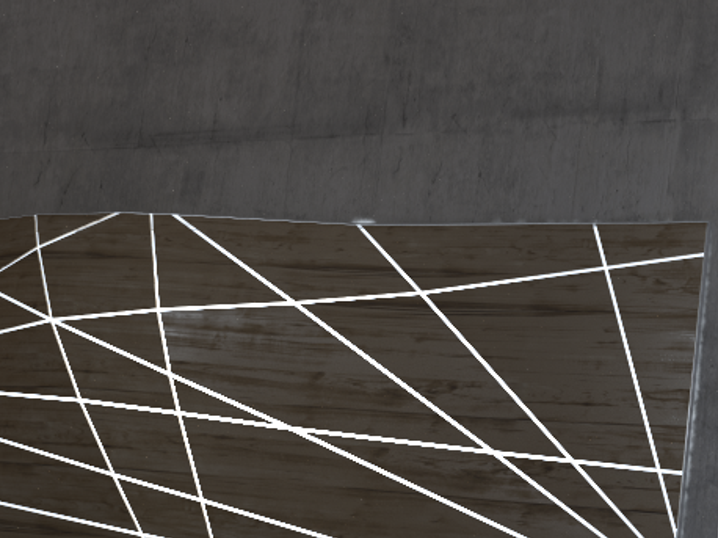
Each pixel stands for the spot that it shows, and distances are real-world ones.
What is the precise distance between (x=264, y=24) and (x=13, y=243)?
1458mm

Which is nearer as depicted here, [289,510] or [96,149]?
[289,510]

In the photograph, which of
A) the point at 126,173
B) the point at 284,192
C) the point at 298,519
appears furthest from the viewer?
the point at 126,173

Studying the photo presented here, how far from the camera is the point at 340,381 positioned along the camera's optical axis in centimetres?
550

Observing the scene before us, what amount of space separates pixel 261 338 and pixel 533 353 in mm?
1160

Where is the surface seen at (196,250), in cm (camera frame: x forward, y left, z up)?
(586, 66, 7)

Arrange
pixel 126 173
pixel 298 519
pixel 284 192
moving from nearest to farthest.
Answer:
pixel 298 519
pixel 284 192
pixel 126 173

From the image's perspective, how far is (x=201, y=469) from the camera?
564cm

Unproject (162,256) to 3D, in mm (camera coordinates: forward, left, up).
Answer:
(5890, 807, 41)

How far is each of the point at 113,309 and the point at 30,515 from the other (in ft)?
3.26

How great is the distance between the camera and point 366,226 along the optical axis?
5.68 meters

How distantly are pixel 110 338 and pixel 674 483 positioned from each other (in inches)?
96.3

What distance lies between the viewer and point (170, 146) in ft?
20.9

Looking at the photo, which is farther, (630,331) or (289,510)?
(289,510)

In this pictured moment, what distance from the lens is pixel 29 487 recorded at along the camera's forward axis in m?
6.04

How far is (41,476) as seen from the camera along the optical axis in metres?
6.00

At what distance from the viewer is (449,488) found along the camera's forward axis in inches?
204

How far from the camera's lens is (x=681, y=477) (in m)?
4.77

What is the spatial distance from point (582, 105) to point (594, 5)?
16.0 inches

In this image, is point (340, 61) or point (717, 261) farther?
point (340, 61)

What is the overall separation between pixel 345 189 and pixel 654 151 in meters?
1.33

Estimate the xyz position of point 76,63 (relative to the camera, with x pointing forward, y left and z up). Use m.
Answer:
(6.77, 1.30, 0.93)

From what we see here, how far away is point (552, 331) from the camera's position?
5174mm
